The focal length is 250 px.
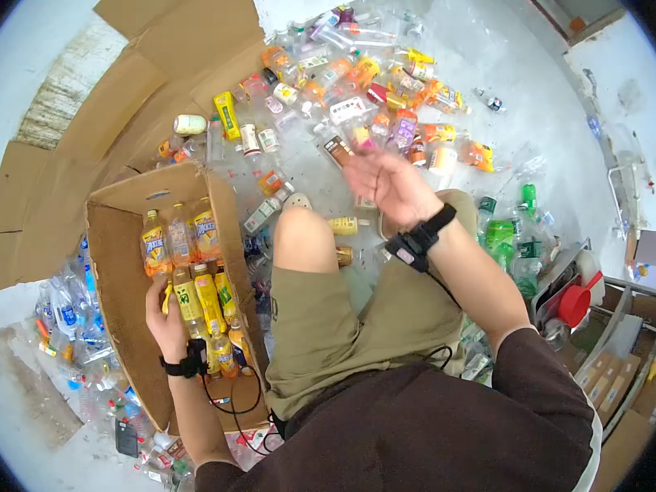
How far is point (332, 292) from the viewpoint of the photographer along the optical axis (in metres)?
0.388

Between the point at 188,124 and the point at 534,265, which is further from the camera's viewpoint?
the point at 534,265

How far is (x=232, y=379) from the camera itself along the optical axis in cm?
67.5

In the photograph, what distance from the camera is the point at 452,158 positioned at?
0.735 meters

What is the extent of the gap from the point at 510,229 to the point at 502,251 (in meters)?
0.138

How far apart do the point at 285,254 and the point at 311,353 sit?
0.537 feet

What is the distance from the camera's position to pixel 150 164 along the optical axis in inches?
27.71

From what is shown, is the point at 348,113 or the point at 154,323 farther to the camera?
the point at 348,113

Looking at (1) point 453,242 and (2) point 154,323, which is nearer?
(1) point 453,242

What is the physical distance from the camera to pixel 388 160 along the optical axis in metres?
0.308

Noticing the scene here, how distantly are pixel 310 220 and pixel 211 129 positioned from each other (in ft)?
2.101

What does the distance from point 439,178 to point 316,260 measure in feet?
1.948

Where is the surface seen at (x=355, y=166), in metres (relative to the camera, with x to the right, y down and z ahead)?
(0.040, -0.115, 0.351)

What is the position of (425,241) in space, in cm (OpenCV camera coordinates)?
(12.6, -0.5, 30.8)

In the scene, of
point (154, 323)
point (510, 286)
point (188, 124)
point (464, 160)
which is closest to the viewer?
point (510, 286)

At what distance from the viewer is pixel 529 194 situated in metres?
0.799

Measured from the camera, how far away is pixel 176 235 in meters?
0.614

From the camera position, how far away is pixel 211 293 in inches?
26.29

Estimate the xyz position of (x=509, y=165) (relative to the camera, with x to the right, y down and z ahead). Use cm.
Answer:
(76.8, -33.3, 81.6)

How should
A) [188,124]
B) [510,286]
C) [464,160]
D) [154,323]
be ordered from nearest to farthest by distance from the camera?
[510,286]
[154,323]
[188,124]
[464,160]

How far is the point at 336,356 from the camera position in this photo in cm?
38.9

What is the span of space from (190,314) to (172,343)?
1.148ft

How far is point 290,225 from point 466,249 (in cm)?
25.4
